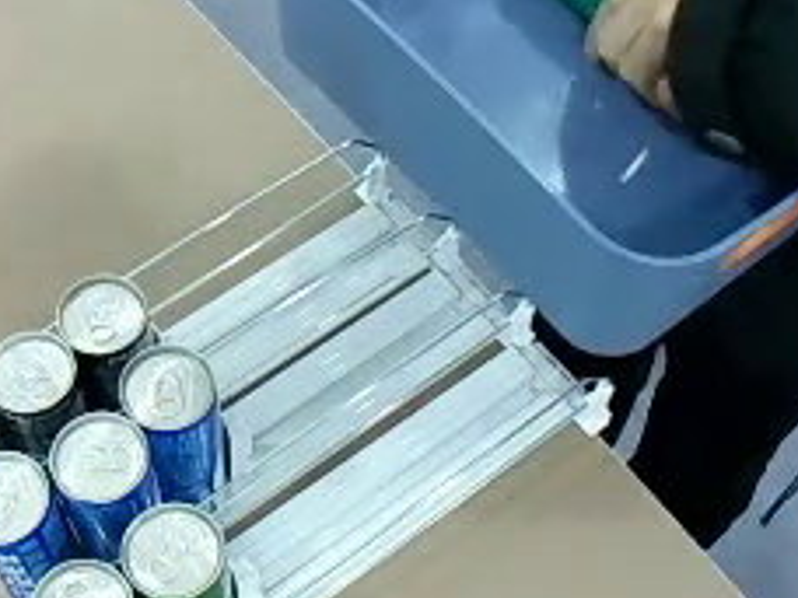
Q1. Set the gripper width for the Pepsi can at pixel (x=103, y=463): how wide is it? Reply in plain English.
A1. The real width of the Pepsi can at pixel (x=103, y=463) is roughly 47 millimetres.

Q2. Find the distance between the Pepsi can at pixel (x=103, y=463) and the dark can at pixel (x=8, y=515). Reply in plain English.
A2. The estimated distance from the dark can at pixel (x=8, y=515) to the Pepsi can at pixel (x=103, y=463) is 56 millimetres.

